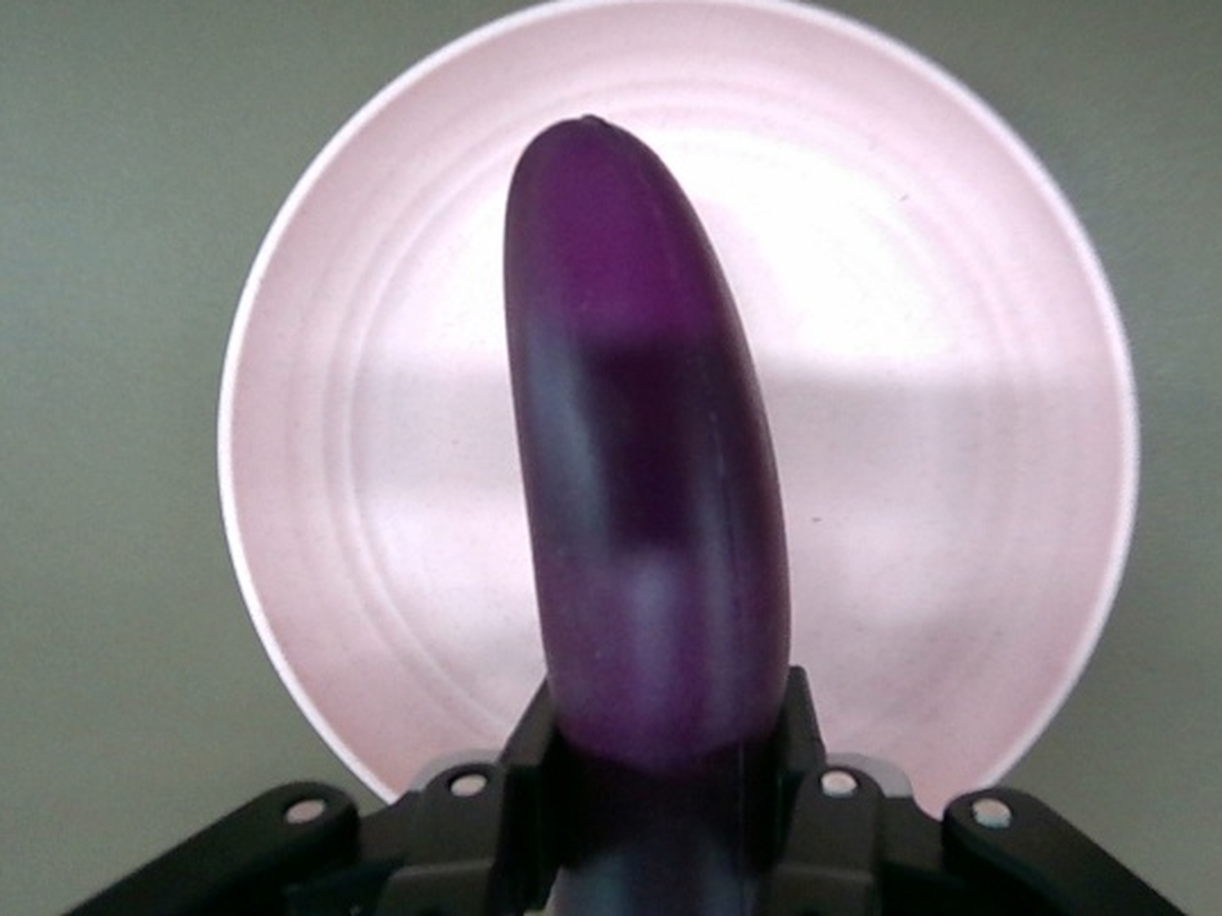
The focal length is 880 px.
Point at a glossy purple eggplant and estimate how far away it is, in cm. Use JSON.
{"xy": [656, 518], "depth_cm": 12.2}
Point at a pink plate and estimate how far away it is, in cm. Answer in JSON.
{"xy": [932, 320], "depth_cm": 20.4}
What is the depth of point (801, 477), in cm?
20.7
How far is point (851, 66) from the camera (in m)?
0.191
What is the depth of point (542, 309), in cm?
12.9
